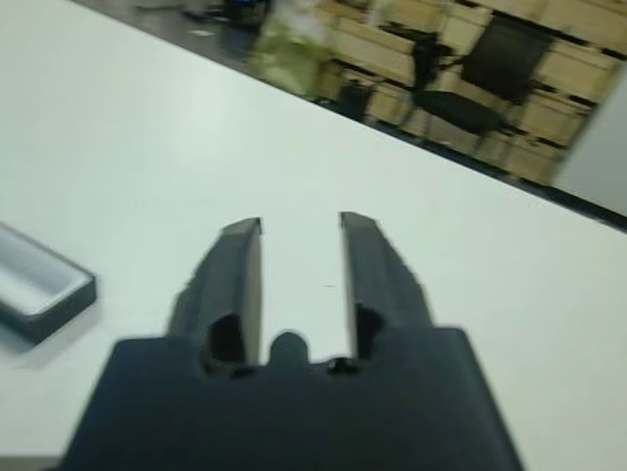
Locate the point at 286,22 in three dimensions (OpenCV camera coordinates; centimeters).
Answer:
(-17.1, -131.8, 253.6)

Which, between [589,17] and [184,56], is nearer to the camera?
[184,56]

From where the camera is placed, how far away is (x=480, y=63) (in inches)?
89.38

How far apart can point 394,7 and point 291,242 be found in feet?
9.346

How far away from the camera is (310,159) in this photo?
1.693 ft

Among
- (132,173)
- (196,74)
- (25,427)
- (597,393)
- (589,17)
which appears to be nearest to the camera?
(25,427)

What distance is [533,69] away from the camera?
2.112 m

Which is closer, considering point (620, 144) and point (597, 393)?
point (597, 393)

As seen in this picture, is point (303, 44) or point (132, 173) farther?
point (303, 44)

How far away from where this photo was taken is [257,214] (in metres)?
0.388

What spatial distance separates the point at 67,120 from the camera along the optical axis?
1.431 ft

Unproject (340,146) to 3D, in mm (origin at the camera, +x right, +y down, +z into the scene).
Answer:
(38, -125, 575)

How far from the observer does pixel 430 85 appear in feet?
7.532

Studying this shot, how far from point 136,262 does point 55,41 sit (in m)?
0.514

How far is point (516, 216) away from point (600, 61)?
234.4cm

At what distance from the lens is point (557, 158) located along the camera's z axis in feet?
8.258

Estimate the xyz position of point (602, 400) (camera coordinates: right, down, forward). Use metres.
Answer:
(0.223, 0.127, 0.317)

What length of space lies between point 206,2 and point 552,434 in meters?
4.955

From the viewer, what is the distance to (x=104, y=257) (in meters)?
0.294

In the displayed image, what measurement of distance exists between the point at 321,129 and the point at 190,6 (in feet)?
14.471

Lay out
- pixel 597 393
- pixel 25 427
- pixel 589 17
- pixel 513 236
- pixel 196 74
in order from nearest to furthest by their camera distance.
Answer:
1. pixel 25 427
2. pixel 597 393
3. pixel 513 236
4. pixel 196 74
5. pixel 589 17

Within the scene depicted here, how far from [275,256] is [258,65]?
2.575 meters

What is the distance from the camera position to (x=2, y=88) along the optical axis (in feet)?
1.483
